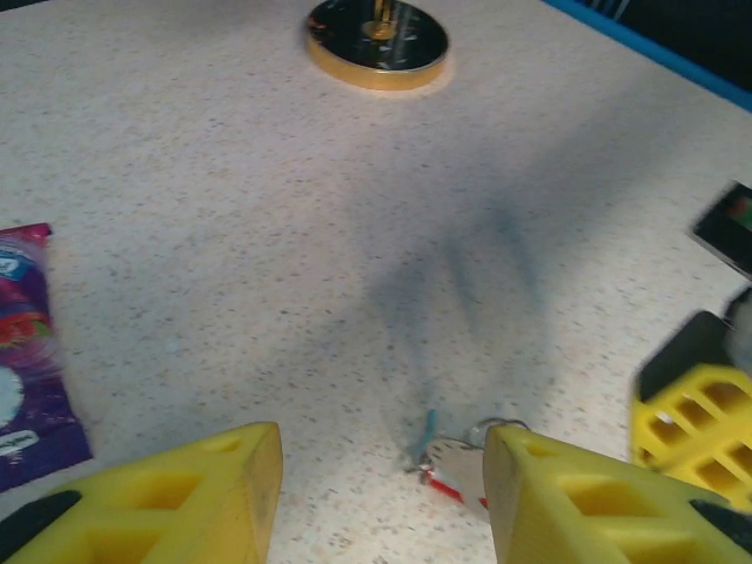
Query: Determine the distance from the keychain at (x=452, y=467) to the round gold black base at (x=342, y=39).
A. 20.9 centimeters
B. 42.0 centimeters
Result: B
